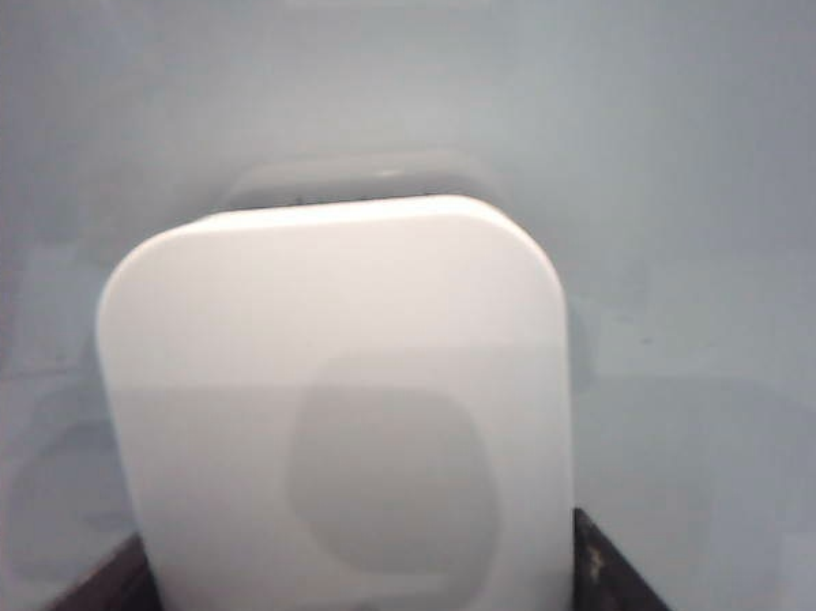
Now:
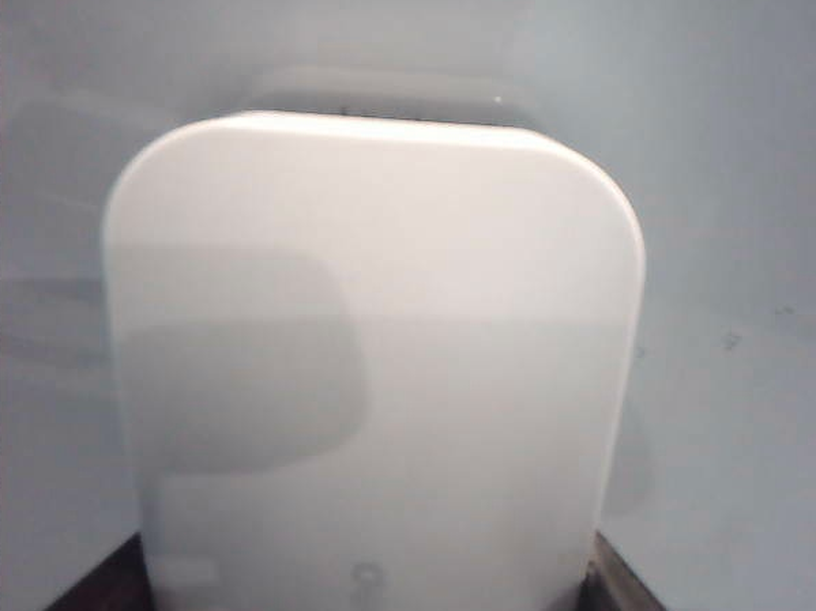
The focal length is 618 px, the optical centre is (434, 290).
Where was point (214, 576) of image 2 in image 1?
out of view
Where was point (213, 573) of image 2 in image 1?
out of view
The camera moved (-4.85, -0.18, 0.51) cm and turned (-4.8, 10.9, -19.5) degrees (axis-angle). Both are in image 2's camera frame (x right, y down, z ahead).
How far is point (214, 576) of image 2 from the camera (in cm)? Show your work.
Same point in image 1: out of view, so can't triangulate
Depth ≈ 8.5 cm
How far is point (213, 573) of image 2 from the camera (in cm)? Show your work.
Same point in image 1: out of view, so can't triangulate
Depth ≈ 8.5 cm
